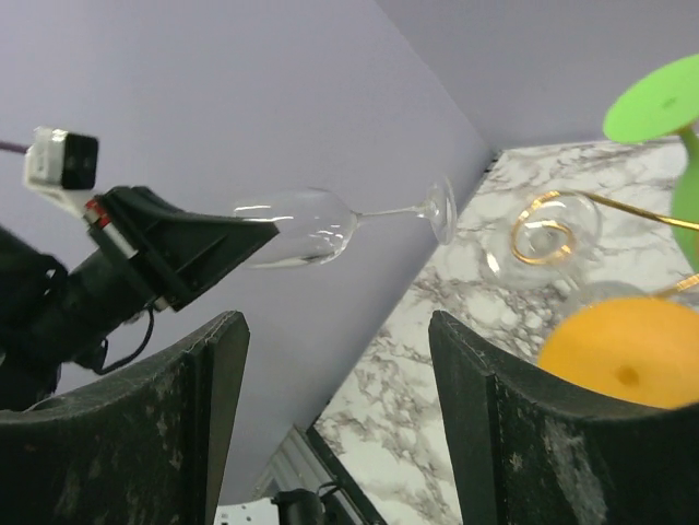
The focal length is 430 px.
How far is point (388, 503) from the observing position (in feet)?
2.045

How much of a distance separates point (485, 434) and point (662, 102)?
0.289m

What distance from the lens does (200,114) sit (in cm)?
67.6

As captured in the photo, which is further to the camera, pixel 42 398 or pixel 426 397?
pixel 426 397

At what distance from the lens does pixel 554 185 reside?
2.512ft

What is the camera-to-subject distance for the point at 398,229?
2.953ft

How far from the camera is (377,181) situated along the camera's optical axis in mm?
856

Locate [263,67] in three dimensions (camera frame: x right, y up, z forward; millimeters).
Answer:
(-149, 331, 711)

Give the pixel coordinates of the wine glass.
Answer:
(295, 228)

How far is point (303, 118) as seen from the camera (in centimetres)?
75.9

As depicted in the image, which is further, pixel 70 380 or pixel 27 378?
pixel 70 380

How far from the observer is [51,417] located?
59 mm

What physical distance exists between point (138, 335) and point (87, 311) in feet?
1.322

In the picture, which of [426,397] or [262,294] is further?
[262,294]

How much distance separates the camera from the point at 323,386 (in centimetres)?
88.5

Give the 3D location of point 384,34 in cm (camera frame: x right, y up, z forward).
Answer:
(6.1, 43.9, 80.8)

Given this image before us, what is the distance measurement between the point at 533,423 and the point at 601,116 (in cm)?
80.4

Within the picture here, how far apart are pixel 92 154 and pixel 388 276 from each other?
0.653 meters
